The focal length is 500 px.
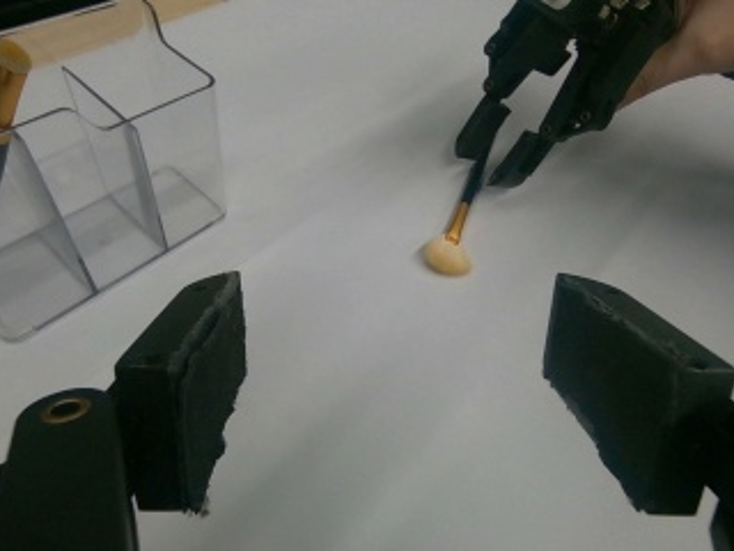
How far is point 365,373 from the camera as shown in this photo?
0.793 feet

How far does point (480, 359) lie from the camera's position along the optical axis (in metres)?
0.256

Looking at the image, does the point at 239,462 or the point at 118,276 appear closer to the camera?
the point at 239,462

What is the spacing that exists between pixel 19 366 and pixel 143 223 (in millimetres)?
84

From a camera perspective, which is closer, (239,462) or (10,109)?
(10,109)

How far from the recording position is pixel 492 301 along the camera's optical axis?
0.280m

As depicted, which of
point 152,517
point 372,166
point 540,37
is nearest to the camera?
point 152,517

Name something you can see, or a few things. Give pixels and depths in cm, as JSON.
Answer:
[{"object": "brush", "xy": [453, 242], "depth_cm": 29.2}, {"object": "organizer", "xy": [76, 150], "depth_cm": 18.7}]

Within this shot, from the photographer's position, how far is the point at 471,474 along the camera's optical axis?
0.221 meters

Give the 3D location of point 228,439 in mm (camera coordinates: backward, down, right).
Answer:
(-213, 71, -60)

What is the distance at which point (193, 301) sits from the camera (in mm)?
86

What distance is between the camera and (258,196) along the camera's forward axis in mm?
300

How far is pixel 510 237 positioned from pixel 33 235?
0.824 feet

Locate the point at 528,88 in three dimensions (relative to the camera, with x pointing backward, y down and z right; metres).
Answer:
(-0.416, -0.155, 0.134)

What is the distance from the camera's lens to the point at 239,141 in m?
0.328

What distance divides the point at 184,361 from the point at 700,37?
1.065 feet

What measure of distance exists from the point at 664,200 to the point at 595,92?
0.133 meters

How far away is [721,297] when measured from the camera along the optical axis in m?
0.307
